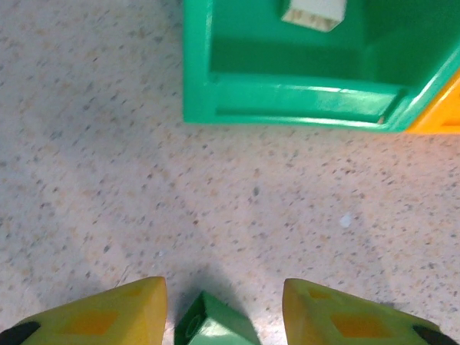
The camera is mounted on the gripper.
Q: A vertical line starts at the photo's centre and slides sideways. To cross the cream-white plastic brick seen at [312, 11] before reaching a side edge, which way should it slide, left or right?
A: Right.
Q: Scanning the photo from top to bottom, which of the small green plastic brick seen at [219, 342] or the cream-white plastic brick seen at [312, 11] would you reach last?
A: The small green plastic brick.
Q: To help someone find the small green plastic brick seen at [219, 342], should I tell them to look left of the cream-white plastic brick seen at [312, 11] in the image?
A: Yes.
